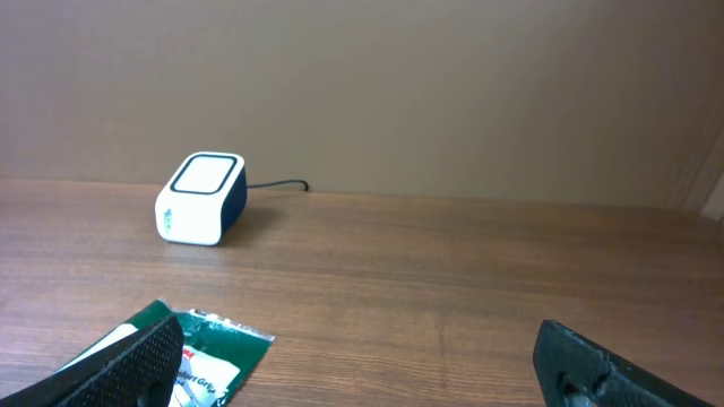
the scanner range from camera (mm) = 460
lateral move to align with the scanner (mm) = left 198
